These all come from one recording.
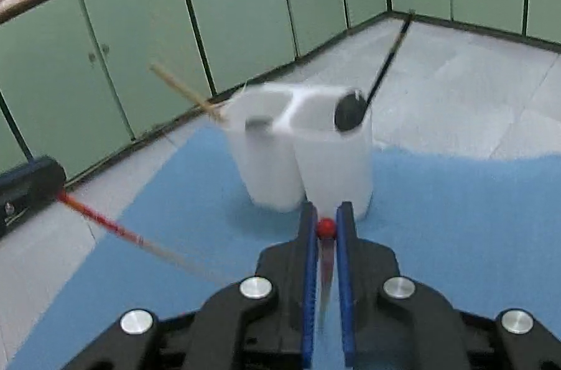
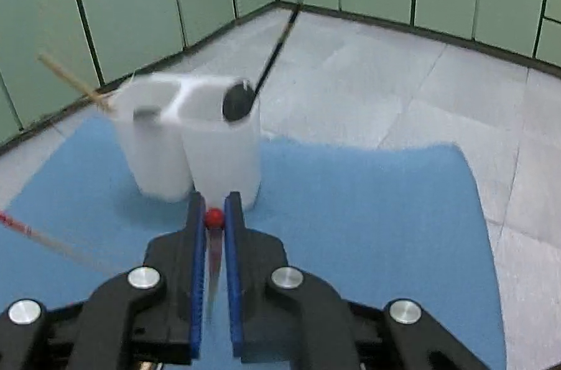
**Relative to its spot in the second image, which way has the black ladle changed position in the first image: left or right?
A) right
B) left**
A

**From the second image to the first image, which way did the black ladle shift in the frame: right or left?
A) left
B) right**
B

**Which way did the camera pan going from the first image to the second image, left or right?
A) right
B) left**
A

